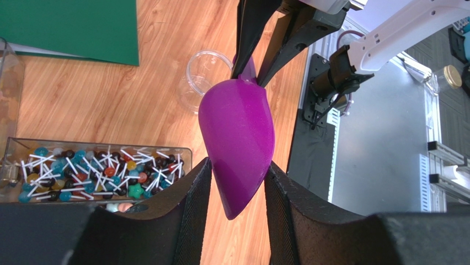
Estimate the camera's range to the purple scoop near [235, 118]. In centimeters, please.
15 cm
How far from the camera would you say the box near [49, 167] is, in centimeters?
33 cm
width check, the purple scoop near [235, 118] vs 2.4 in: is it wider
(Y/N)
N
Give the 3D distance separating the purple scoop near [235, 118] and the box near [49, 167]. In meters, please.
0.33 m
